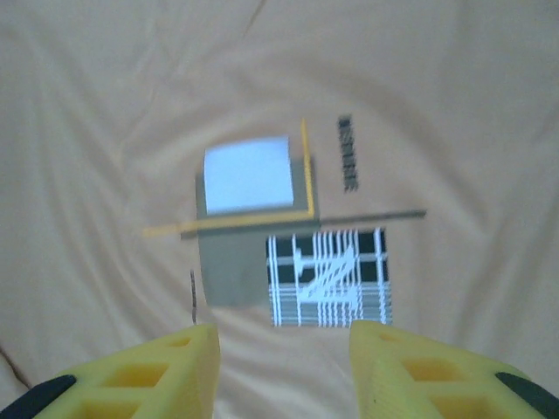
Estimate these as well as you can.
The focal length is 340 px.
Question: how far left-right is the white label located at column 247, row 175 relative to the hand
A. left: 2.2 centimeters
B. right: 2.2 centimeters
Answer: A

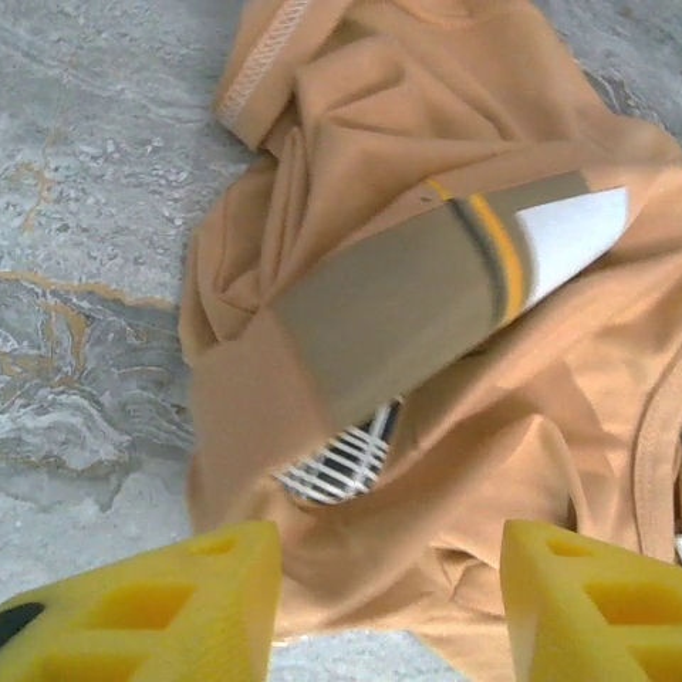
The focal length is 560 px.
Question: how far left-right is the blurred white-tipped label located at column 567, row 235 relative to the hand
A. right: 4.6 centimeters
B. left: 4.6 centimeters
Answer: A

